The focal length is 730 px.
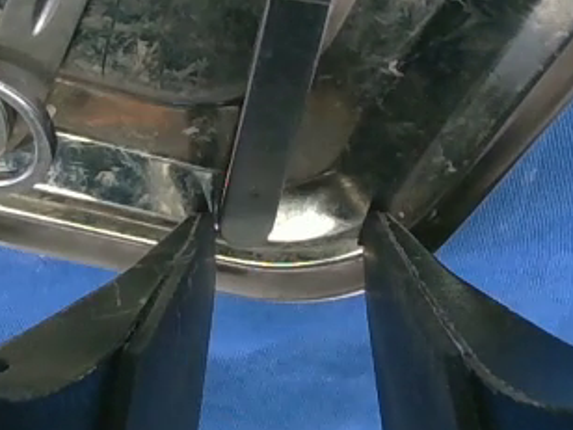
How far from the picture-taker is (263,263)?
0.504ft

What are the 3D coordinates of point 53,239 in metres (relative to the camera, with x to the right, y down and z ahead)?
(-0.046, 0.005, 0.146)

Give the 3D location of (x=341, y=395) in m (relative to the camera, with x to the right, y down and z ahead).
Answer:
(0.013, 0.043, 0.179)

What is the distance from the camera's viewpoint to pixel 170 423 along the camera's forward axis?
4.04 inches

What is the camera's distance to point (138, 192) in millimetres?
141

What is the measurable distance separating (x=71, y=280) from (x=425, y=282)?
0.08 m

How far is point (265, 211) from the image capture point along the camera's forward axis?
0.464ft

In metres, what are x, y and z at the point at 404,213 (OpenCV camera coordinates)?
(0.023, -0.001, 0.146)

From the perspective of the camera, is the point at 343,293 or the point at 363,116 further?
the point at 343,293

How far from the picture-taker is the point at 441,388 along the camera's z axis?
72 millimetres

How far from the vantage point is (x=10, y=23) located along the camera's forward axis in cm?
11.4

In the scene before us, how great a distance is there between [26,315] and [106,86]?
0.07m

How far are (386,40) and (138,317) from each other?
0.06 metres

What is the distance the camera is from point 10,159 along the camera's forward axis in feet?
0.43

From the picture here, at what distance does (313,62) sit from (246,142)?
20 millimetres

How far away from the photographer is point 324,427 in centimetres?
18.2

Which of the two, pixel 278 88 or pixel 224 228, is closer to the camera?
pixel 278 88

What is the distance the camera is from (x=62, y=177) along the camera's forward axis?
0.449ft

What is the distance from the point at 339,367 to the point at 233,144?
6.9 centimetres

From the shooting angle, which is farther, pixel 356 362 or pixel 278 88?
pixel 356 362

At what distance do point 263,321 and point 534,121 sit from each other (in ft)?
0.24

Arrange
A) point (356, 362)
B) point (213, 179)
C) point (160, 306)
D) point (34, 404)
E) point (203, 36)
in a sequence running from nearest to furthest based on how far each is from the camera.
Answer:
1. point (34, 404)
2. point (160, 306)
3. point (203, 36)
4. point (213, 179)
5. point (356, 362)

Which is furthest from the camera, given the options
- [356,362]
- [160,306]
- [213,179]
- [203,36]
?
[356,362]
